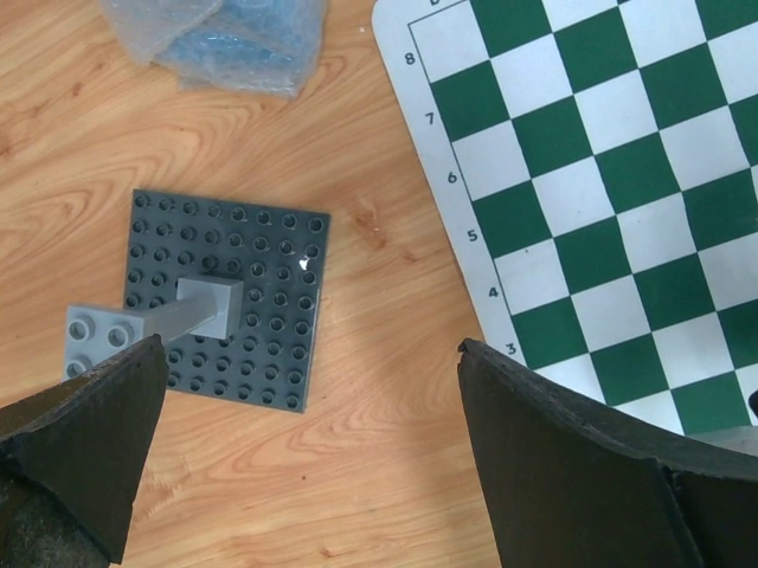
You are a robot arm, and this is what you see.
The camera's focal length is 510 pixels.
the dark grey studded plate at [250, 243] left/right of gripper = left
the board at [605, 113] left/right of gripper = right
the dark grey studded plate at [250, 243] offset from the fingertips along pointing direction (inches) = 5.6
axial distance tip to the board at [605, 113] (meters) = 0.183
